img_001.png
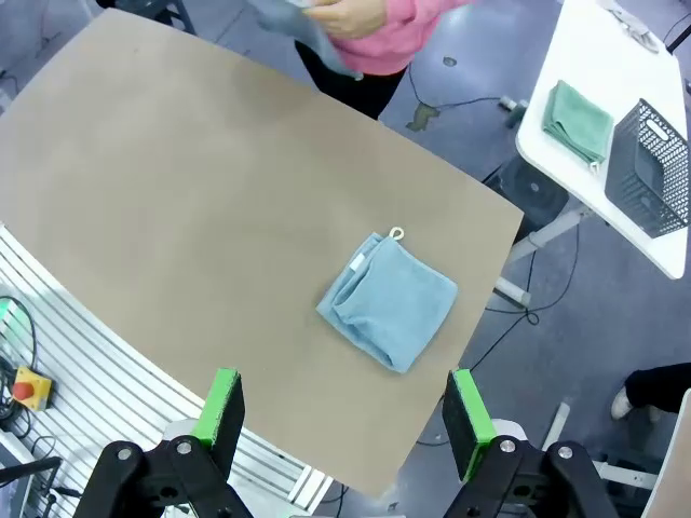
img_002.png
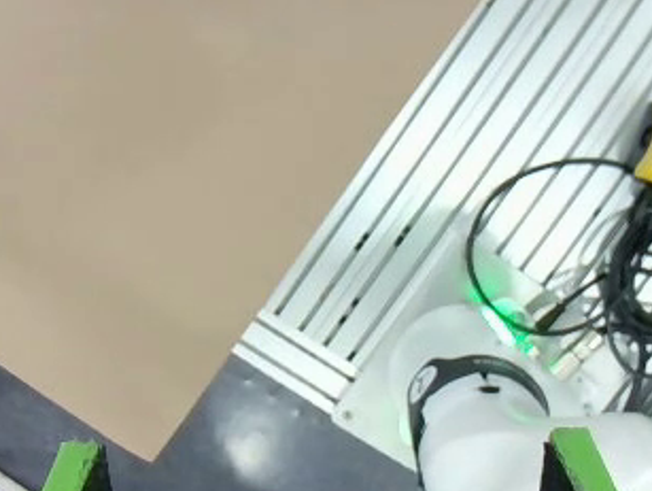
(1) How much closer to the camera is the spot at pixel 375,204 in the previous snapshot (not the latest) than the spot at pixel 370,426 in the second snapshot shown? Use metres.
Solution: 0.104 meters
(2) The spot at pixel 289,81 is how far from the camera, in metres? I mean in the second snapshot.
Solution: about 0.594 meters
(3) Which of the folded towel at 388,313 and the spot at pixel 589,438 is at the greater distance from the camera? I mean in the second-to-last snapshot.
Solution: the spot at pixel 589,438
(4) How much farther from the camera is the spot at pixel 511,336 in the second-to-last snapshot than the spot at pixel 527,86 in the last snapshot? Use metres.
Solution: 0.874 meters
